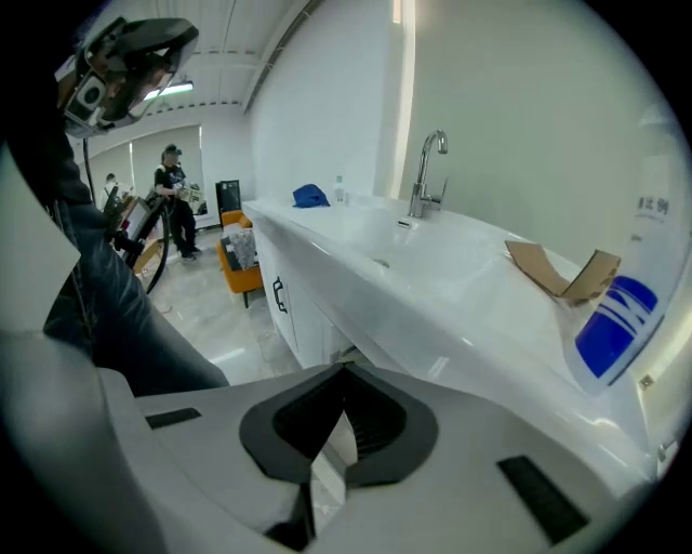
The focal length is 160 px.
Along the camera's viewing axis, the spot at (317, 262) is 162 millimeters out.
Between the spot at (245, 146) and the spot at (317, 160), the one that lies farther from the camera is the spot at (245, 146).
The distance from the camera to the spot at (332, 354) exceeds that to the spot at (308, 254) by 155 millimeters.
